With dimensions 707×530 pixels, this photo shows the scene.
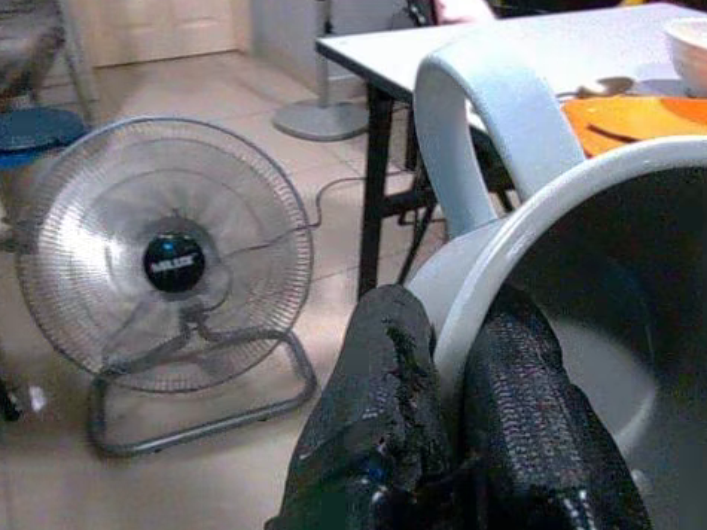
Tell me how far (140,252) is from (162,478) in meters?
0.370

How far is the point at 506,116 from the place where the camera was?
3.58 inches

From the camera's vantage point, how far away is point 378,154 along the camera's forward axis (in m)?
0.773

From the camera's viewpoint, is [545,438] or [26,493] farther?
[26,493]

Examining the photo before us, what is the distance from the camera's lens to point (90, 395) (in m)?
1.092

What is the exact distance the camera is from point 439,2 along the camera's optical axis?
3.338ft

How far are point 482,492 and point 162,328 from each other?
0.924 metres

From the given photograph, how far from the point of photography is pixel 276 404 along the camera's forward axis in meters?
1.081

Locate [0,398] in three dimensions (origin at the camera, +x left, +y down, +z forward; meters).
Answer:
(0.566, 0.214, 1.017)

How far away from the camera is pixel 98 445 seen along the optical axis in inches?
39.52

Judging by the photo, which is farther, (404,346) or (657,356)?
(657,356)

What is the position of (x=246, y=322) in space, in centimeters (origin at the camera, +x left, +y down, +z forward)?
(16.9, 9.1, 97.9)

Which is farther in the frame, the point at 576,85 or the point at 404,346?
the point at 576,85

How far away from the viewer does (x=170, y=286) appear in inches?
35.28

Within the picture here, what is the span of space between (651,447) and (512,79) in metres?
0.089

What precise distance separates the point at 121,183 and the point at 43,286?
0.179 meters

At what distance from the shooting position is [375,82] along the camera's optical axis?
64.6cm

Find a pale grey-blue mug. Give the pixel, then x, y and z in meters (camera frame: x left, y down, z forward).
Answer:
(661,328), at (-0.070, 0.014, 0.132)
